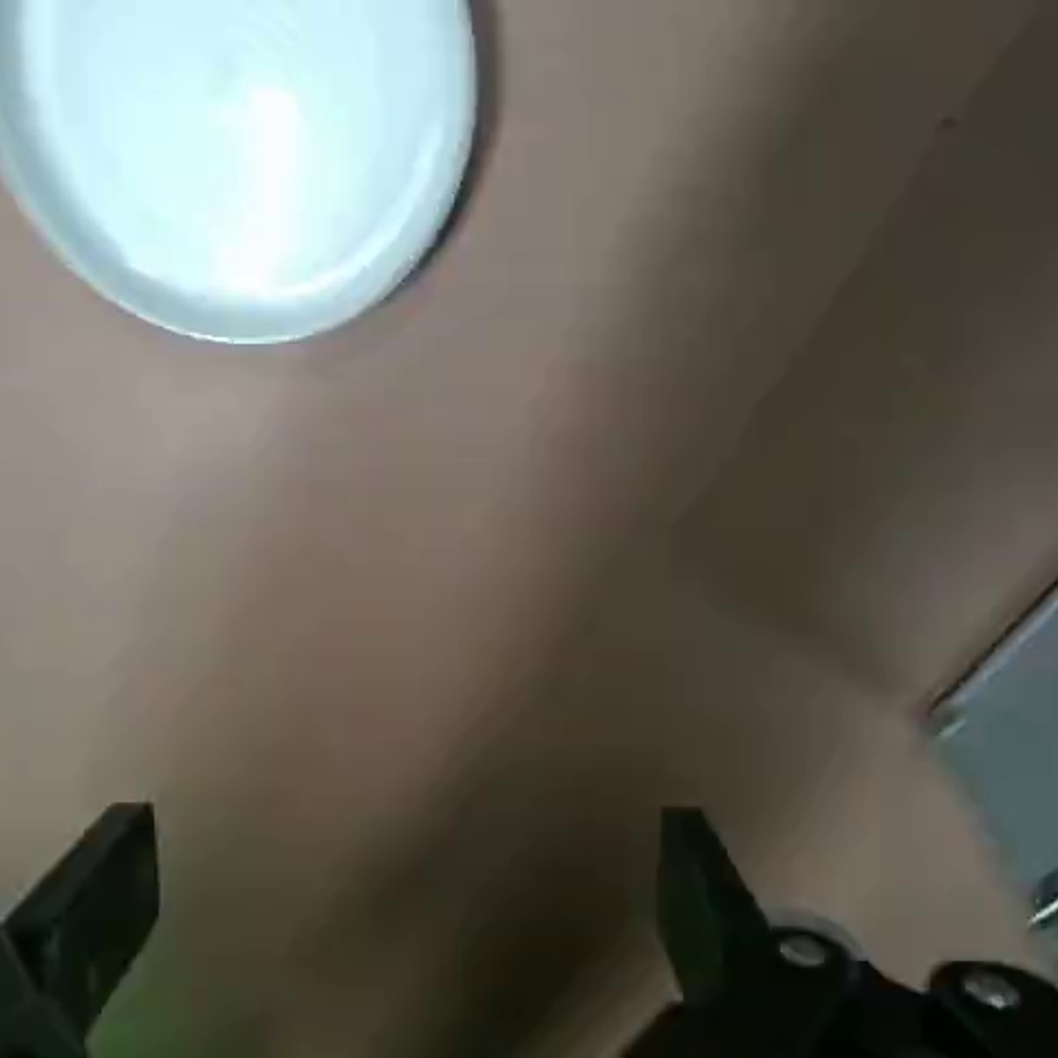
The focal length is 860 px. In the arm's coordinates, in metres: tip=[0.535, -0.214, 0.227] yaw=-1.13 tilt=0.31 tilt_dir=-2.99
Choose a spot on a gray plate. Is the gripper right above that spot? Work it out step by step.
Gray plate: pixel (225, 157)
Spot straight below the gripper: (496, 437)
Gap right in the picture ≈ -0.105 m
Gap up in the picture ≈ 0.111 m
Picture right, in the arm's axes = (cos(yaw), sin(yaw)) = (cos(-1.13), sin(-1.13)) = (0.427, -0.904)
Picture up, in the arm's axes = (-sin(yaw), cos(yaw)) = (0.904, 0.427)
Move = gap right × picture right + gap up × picture up = -0.105 × (0.427, -0.904) + 0.111 × (0.904, 0.427) = (0.056, 0.142) m
New position = tip + move = (0.535, -0.214) + (0.056, 0.142) = (0.591, -0.072) m
Distance to move = √(0.056² + 0.142²) = 0.153 m
Lined up (within 0.02 m)? 0.153 ≥ 0.02, so no
